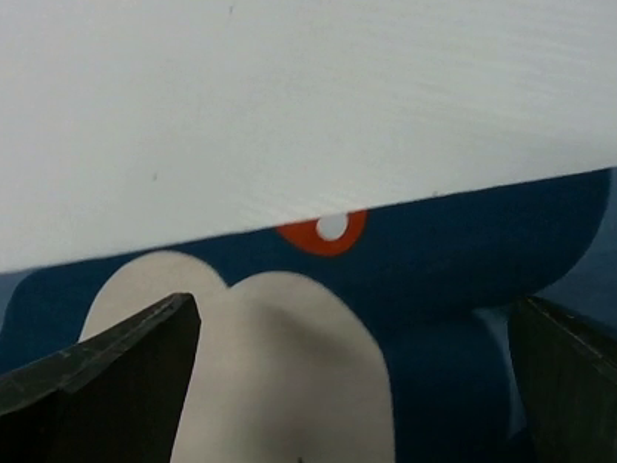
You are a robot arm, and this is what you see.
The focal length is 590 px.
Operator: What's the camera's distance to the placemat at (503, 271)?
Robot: About 0.150 metres
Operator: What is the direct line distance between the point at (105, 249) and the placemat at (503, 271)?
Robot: About 0.133 metres
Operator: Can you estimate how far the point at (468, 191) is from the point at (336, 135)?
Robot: About 0.044 metres
